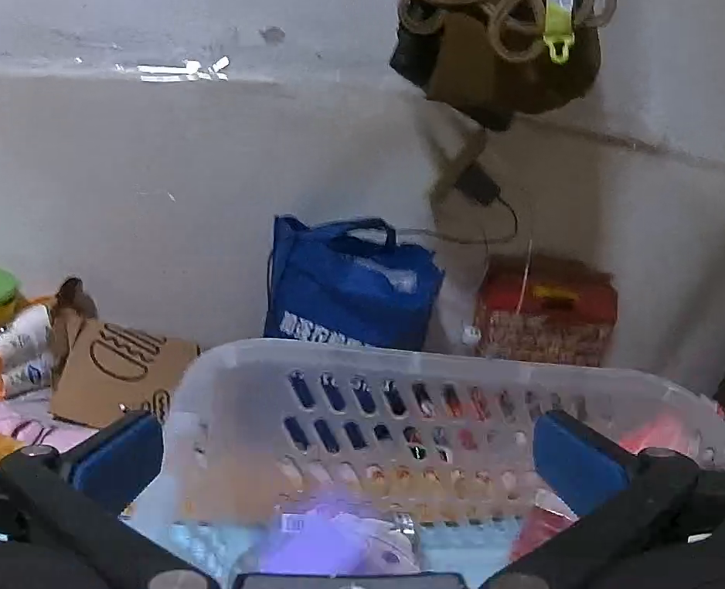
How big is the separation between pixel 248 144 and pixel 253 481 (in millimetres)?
674

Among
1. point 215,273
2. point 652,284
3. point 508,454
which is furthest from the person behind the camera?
point 652,284

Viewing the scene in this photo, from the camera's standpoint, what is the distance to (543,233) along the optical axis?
98.7 cm

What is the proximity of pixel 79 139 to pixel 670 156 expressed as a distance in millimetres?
1050

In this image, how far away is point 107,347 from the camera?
924 millimetres

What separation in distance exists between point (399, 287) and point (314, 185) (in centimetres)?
22.0

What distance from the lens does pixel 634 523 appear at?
0.073 metres

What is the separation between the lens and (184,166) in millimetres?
869

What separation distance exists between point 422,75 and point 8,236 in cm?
73.8

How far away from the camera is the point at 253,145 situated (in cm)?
87.3

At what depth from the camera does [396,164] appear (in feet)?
3.001

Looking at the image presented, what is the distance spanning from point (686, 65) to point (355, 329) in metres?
0.787

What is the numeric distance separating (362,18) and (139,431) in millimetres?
843

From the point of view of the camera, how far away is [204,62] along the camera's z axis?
0.820m

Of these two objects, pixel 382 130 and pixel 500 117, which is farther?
pixel 382 130

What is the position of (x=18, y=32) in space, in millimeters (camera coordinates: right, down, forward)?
(-563, -430, 750)

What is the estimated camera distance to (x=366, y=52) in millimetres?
846

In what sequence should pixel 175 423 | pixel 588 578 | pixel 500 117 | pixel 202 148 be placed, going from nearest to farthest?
1. pixel 588 578
2. pixel 175 423
3. pixel 500 117
4. pixel 202 148

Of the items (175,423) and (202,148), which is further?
(202,148)

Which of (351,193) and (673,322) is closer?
(351,193)

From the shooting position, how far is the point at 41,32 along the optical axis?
0.758 metres

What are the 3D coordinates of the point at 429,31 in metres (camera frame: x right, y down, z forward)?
(0.083, -0.320, 0.648)

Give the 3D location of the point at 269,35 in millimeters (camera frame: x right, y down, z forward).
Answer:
(-142, -400, 818)
